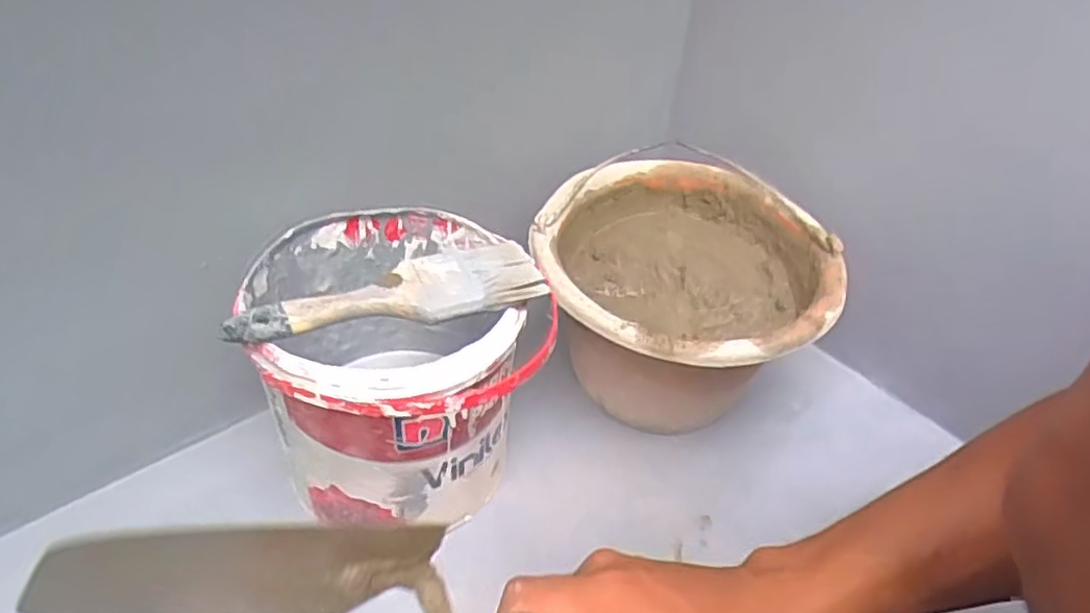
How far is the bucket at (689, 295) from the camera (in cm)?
61.7
